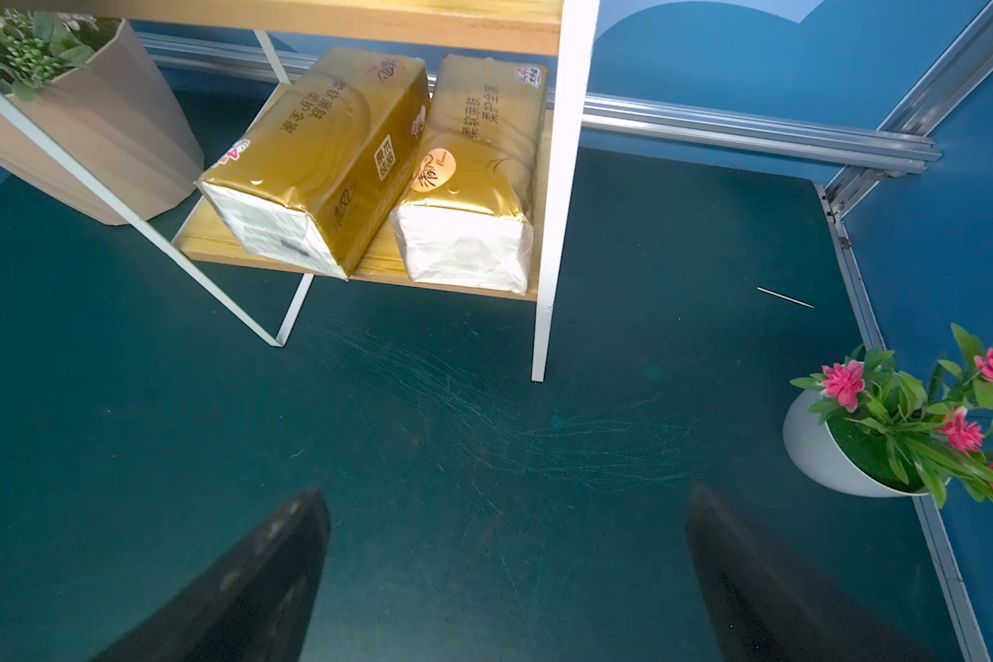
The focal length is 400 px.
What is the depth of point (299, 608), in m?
0.085
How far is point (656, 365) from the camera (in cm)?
43.6
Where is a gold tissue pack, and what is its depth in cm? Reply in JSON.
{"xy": [304, 189], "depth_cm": 23.2}
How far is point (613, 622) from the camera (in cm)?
32.2
